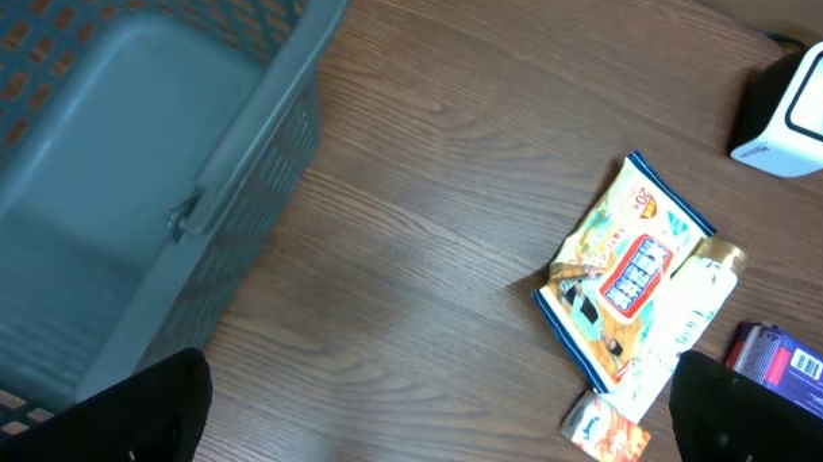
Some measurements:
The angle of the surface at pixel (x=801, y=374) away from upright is 88°.
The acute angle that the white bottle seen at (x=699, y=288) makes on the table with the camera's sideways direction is 56°.
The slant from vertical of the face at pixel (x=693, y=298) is 58°.
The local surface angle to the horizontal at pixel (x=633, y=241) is 26°.
